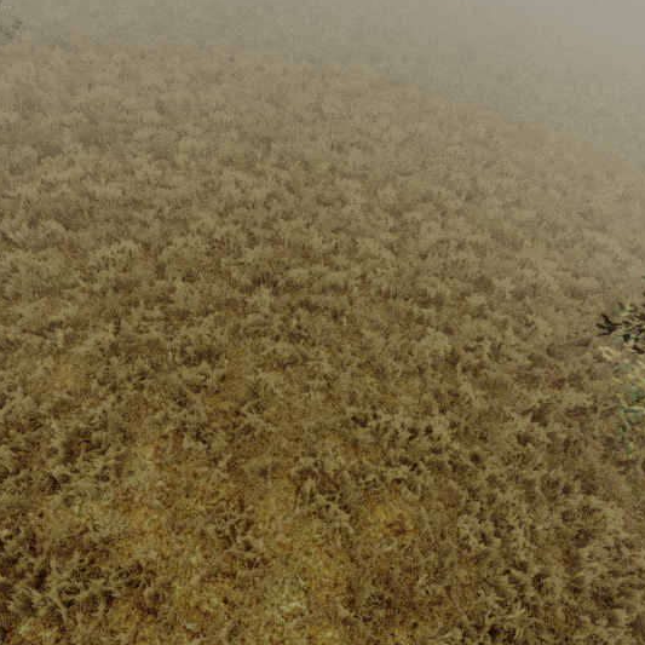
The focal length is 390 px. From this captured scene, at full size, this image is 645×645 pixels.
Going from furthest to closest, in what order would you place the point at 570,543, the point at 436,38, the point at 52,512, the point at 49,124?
the point at 436,38 → the point at 49,124 → the point at 570,543 → the point at 52,512

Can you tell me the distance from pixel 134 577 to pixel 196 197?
724 cm

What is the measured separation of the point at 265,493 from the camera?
515cm

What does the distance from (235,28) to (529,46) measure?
56.4ft

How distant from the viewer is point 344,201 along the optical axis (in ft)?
33.0

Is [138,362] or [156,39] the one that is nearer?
[138,362]

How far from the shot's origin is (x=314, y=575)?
4726 millimetres

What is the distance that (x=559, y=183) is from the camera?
39.6 feet

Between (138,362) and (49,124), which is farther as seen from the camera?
(49,124)

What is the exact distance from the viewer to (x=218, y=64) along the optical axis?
44.1 ft

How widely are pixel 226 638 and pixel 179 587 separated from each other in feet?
2.67

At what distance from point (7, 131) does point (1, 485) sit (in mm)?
8449

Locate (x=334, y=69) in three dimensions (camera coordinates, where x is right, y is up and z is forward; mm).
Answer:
(513, 9595, 15066)

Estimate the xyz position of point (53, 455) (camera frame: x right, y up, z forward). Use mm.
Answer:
(-3313, -1660, 4924)

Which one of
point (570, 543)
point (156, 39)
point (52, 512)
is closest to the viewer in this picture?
point (52, 512)

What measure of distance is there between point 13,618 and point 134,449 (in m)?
2.01

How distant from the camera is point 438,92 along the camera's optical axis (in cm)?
1579

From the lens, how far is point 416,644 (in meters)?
4.38

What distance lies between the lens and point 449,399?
6.64m

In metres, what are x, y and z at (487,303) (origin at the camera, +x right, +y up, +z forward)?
(3.63, 0.41, 8.34)

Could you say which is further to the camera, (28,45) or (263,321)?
(28,45)

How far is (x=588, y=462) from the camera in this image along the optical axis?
559 centimetres

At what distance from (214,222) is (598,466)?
798 cm
